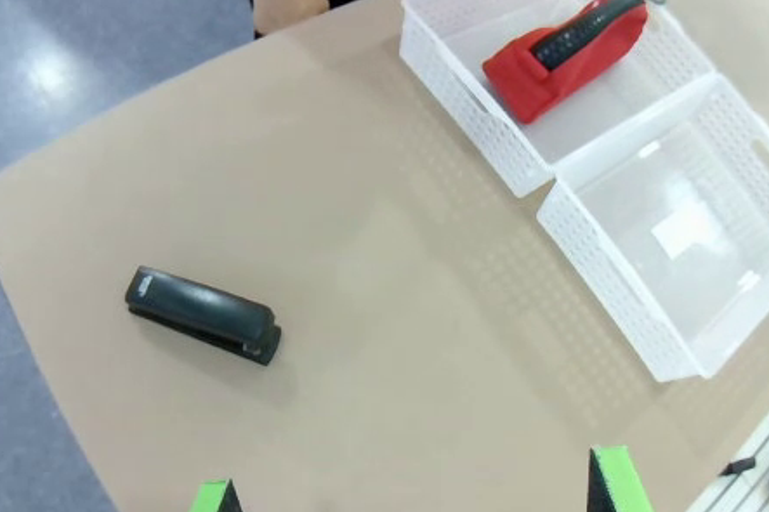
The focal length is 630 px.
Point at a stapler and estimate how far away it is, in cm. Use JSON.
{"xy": [203, 315], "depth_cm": 43.3}
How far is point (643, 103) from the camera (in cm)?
64.0
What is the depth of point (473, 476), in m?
0.48
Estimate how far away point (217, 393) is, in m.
0.47
